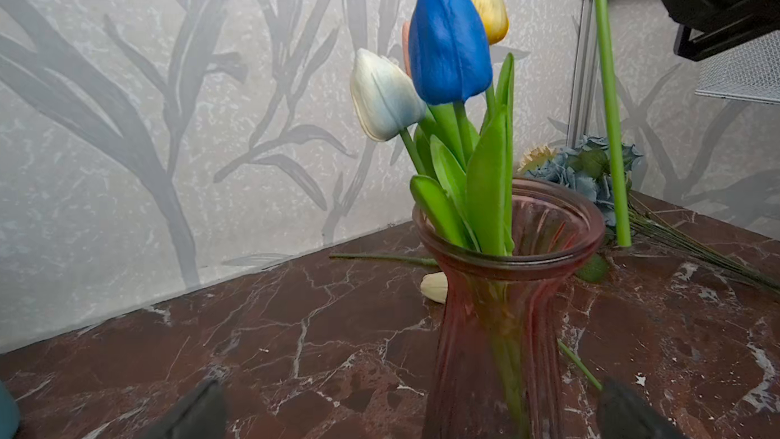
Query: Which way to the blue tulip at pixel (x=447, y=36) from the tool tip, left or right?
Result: right
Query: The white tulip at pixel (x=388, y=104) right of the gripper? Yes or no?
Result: no
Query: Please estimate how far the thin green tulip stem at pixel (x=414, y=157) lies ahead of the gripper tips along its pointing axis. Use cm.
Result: 12.5 cm
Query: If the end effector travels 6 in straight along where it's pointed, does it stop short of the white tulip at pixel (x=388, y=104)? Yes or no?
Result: no
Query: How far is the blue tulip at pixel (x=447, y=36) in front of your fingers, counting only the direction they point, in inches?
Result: 3.0 in
